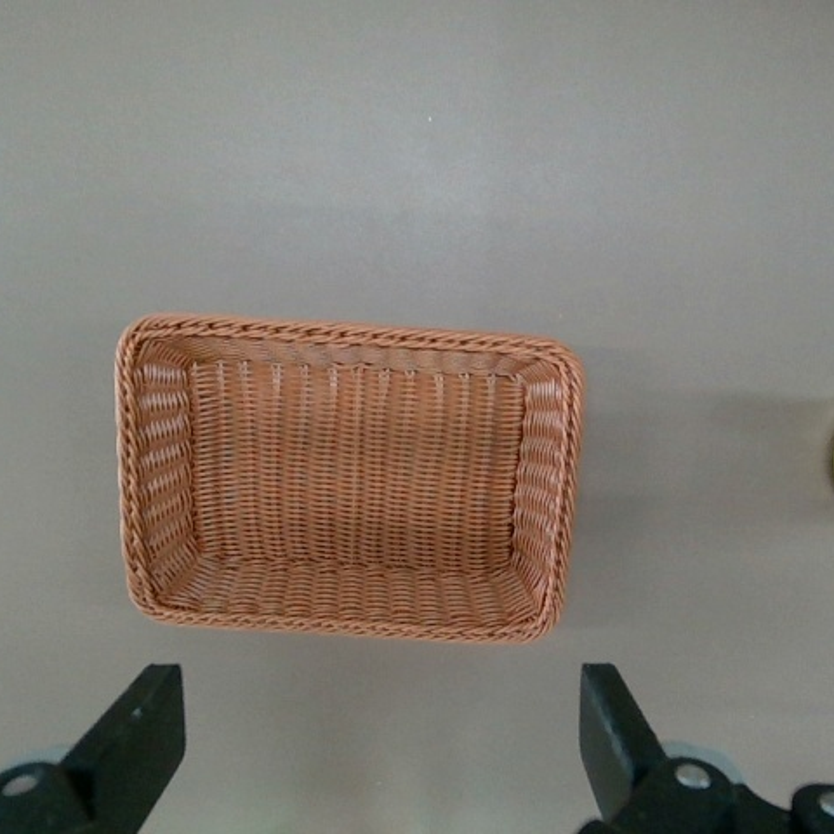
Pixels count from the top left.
the brown wicker basket at (344,478) along-axis offset from fingertips - 404 mm
required lateral move for the brown wicker basket at (344,478) - left
